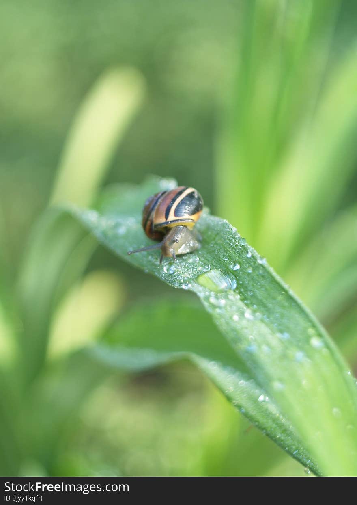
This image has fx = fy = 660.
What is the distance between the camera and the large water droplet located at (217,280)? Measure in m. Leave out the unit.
0.164

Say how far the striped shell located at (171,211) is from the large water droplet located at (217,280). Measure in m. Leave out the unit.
0.036

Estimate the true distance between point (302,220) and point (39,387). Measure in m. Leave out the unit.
0.111

